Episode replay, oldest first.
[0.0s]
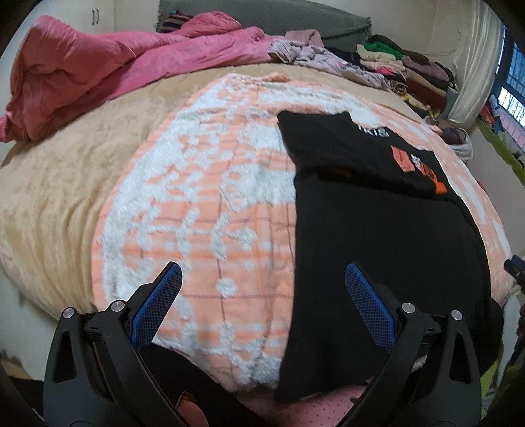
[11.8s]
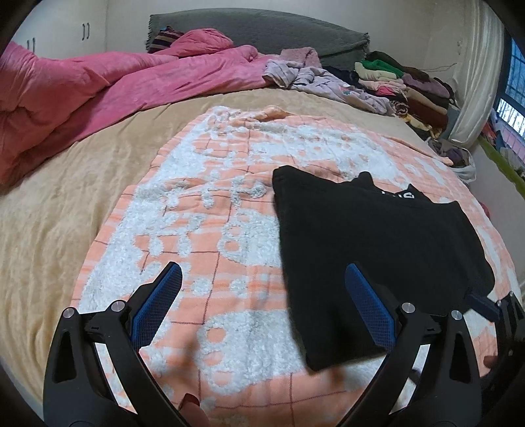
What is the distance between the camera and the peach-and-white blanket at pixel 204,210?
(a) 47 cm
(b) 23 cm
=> (b) 23 cm
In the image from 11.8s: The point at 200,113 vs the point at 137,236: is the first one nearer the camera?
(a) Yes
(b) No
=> (b) No
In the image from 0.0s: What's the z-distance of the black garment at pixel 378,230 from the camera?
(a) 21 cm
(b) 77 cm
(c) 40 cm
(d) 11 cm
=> (a) 21 cm
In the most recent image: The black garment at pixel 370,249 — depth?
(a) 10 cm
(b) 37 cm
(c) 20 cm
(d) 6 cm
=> (c) 20 cm
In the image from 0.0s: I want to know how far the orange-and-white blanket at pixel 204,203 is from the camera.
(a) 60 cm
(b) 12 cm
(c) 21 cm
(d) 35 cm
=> (c) 21 cm
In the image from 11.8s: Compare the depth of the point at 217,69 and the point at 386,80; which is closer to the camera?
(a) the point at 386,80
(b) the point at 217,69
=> (b) the point at 217,69
